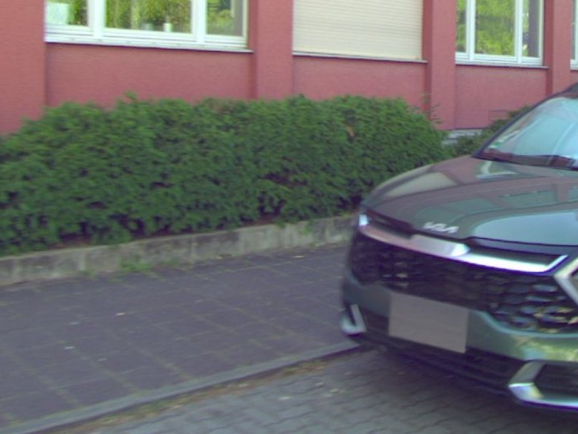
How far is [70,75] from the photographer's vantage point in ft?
25.6

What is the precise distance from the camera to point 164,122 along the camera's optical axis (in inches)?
269

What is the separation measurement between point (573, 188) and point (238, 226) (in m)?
3.86

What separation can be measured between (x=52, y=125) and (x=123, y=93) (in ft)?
6.92

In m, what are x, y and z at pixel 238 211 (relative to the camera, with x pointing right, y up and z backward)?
(-0.43, 0.06, -7.11)

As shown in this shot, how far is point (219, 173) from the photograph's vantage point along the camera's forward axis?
685 cm

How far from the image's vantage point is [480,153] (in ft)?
16.0

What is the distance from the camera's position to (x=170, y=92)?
856cm

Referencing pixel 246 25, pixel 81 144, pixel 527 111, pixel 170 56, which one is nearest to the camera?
pixel 527 111

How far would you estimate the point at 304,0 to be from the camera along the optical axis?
31.6 ft

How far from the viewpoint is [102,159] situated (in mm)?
6152

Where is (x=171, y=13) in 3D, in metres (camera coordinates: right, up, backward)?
(-1.54, 2.57, -10.51)

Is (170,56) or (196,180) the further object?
(170,56)

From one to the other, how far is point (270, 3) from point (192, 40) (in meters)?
1.04

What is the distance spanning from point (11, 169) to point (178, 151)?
137 cm

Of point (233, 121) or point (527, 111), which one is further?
point (233, 121)

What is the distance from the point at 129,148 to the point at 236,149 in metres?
1.00

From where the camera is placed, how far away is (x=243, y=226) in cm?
717

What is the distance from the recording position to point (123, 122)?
20.8 feet

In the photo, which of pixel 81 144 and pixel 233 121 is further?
pixel 233 121

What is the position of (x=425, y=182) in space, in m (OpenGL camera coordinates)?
(0.71, 0.17, -4.18)

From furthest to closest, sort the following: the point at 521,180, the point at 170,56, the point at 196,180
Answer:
1. the point at 170,56
2. the point at 196,180
3. the point at 521,180

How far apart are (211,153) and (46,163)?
137cm
